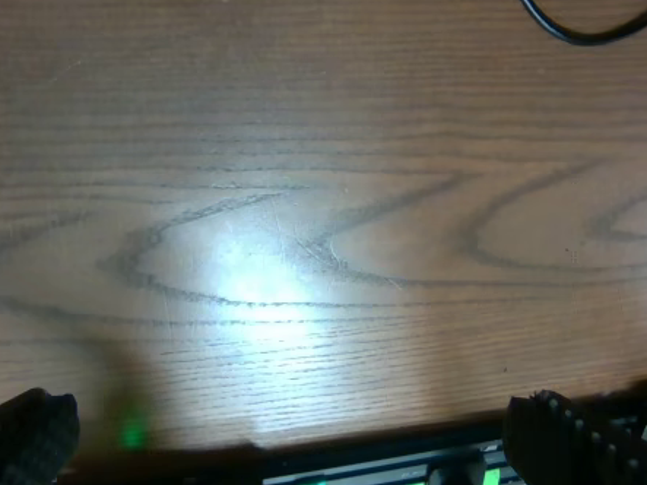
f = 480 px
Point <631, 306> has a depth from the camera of 36 cm.
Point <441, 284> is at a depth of 32 cm.
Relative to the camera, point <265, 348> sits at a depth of 31 cm.
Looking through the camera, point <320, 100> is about 25 cm away.
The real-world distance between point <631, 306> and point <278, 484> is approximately 29 cm.
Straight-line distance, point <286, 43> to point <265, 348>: 18 cm.
